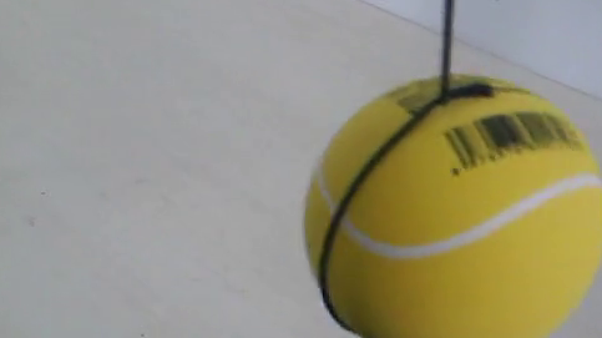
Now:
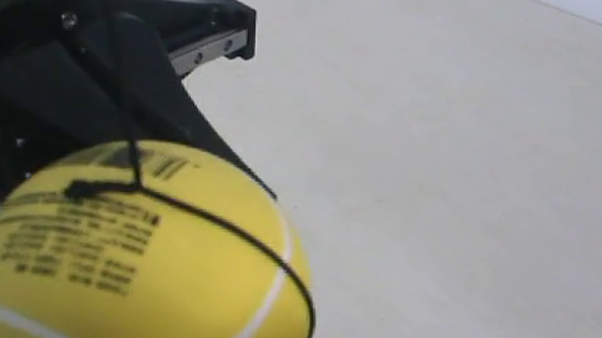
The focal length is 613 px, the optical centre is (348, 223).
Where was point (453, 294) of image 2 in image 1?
[211, 253]
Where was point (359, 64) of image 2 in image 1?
[125, 24]
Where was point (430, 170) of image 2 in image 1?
[196, 131]
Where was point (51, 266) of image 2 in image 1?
moved
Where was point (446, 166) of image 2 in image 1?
[213, 127]
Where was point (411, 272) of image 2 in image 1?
[170, 234]
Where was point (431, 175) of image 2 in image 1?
[197, 136]
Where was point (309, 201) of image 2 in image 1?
[60, 169]
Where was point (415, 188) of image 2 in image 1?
[179, 151]
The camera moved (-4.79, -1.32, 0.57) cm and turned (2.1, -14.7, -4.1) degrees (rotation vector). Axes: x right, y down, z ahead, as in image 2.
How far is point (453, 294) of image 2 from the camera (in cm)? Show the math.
In image 1: (211, 253)
Lens distortion: small
With the camera's turn undone = (211, 253) rotated by (-2.1, 14.7, 4.1) degrees = (368, 271)
Shift in x = 368 - 453 = -85 px
Pixels from centre = 368 - 348 = 20 px
Depth = (focal length * move right - pixels from centre * move ahead) / shift = (613 * (-4.79) - 20 * 0.57) / (-85) = (-2936.27 - 11.4) / (-85) = -2947.67 / (-85) = 34.7 cm
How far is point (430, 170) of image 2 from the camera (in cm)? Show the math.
In image 1: (196, 131)
Lens distortion: small
With the camera's turn undone = (196, 131) rotated by (-2.1, 14.7, 4.1) degrees = (362, 151)
Shift in x = 362 - 430 = -68 px
Pixels from centre = 362 - 348 = 14 px
Depth = (focal length * move right - pixels from centre * move ahead) / shift = (613 * (-4.79) - 14 * 0.57) / (-68) = (-2936.27 - 7.98) / (-68) = -2944.25 / (-68) = 43.3 cm
